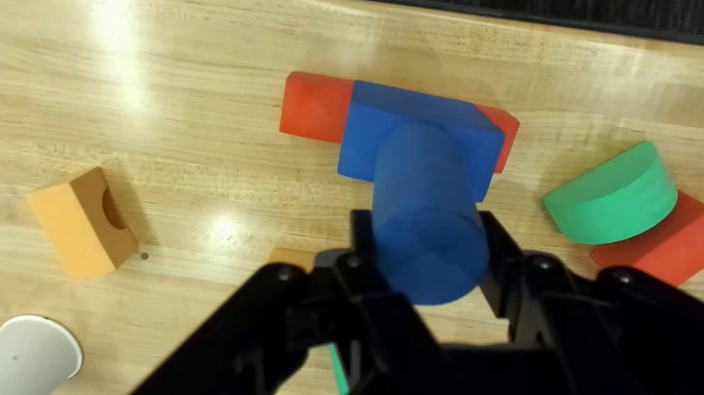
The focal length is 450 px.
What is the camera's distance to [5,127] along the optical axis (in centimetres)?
33.8

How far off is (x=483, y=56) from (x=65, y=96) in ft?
0.995

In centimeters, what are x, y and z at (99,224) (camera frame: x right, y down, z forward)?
(-19.0, 2.0, 33.2)

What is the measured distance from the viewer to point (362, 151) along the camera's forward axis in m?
0.215

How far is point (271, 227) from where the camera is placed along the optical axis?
0.359 m

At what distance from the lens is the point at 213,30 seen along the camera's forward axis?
30.4 cm

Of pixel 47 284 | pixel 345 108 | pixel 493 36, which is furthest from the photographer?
pixel 47 284

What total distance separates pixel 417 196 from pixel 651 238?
0.248 m

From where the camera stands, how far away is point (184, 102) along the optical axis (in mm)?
324

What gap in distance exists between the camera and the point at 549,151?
0.324 m

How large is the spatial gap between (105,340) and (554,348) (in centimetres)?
43.4

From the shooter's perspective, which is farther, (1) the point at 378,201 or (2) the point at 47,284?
(2) the point at 47,284

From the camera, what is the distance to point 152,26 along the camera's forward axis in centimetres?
30.5

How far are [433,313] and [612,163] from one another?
17.9cm

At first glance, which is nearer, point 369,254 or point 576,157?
point 369,254

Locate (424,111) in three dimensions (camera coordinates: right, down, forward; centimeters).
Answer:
(3.6, -4.3, 22.2)

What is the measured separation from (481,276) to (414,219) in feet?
0.094

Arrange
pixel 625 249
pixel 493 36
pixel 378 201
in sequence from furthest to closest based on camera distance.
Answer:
1. pixel 625 249
2. pixel 493 36
3. pixel 378 201

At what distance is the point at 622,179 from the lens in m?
0.296

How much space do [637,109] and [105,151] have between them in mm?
388

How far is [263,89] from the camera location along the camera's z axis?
1.042 feet

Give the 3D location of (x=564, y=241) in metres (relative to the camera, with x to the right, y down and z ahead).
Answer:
(0.164, 0.034, 0.350)

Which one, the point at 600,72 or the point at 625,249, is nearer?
the point at 600,72
